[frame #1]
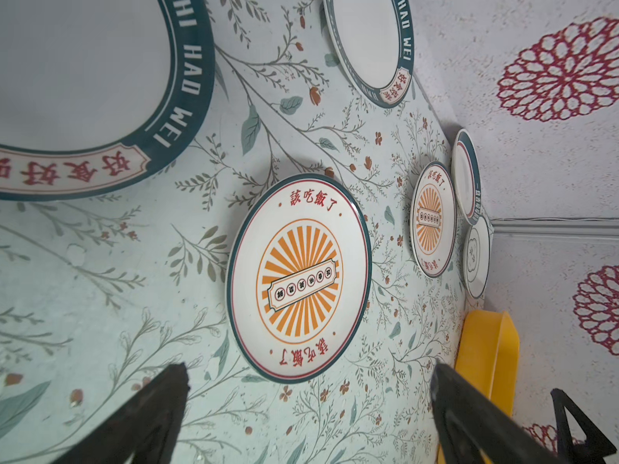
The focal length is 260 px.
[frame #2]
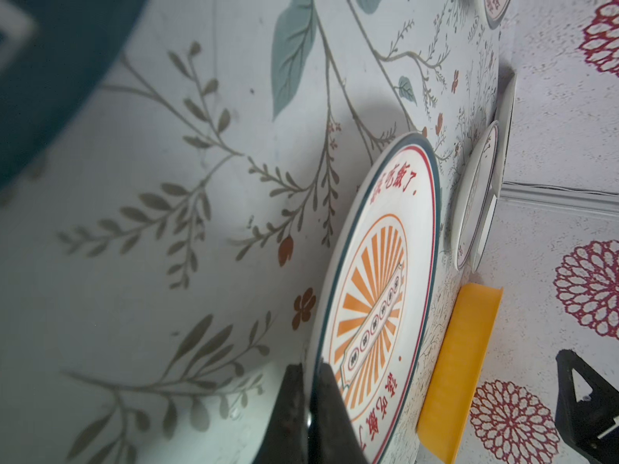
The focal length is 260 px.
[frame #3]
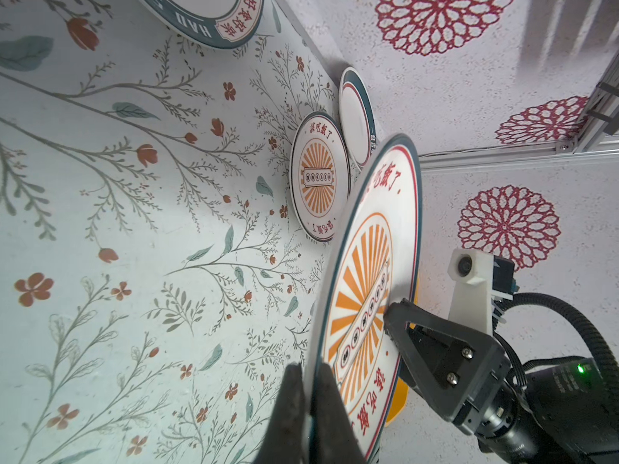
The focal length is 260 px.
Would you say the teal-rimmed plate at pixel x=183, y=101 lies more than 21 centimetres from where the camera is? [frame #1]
No.
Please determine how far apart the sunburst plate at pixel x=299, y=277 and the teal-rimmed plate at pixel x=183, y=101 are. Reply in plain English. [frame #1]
16.4 centimetres or so.
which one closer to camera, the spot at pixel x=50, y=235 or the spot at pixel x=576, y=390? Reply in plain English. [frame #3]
The spot at pixel x=50, y=235 is the nearer one.
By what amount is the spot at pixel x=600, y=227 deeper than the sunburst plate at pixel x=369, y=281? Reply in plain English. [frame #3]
About 42.4 centimetres further away.
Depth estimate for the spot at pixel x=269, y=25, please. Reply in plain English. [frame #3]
Maybe 30.4 centimetres.
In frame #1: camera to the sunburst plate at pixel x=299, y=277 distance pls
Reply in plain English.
Roughly 25.1 centimetres from the viewpoint.
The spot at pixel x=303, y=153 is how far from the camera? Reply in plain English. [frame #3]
Around 36.3 centimetres.
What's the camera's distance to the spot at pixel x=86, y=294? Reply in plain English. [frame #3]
It's 17.1 centimetres away.
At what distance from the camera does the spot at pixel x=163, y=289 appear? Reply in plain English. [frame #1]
Its depth is about 17.4 centimetres.
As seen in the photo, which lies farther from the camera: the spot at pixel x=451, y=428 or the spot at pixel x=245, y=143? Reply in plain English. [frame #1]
The spot at pixel x=245, y=143 is the more distant one.
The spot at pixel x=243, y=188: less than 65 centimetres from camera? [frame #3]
Yes.
